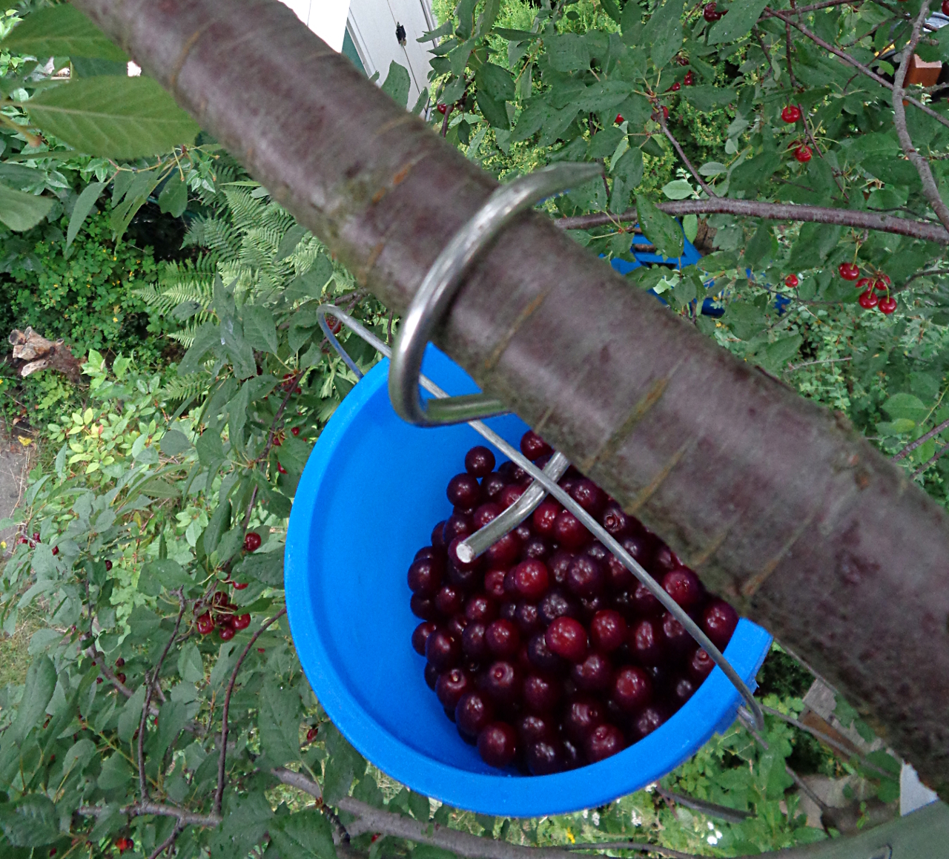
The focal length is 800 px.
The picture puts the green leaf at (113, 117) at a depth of 35.2 cm.
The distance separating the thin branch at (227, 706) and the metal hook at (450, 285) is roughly 39.7 cm.
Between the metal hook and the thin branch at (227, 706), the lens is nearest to the metal hook.
